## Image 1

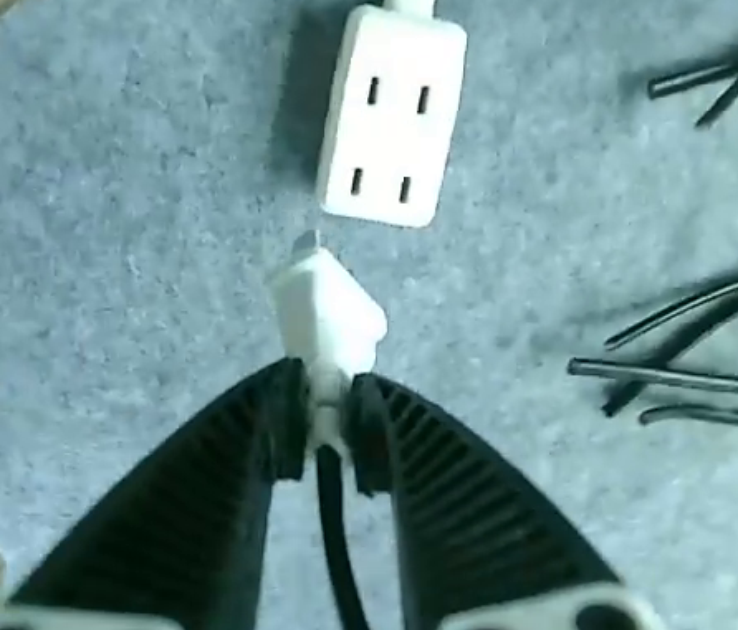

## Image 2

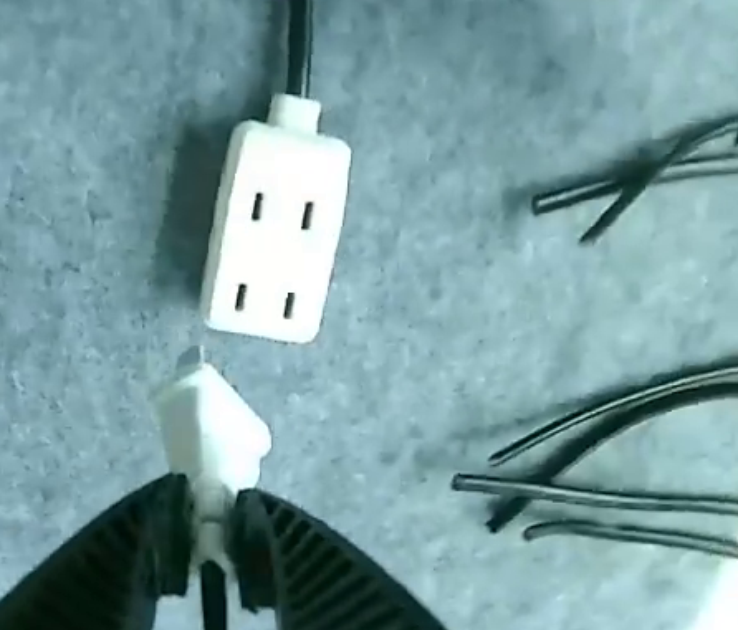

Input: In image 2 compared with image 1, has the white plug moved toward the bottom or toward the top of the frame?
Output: toward the bottom
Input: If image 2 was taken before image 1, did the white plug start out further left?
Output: yes
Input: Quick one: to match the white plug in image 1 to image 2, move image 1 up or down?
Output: down
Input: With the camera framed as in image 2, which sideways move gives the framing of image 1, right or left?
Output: left
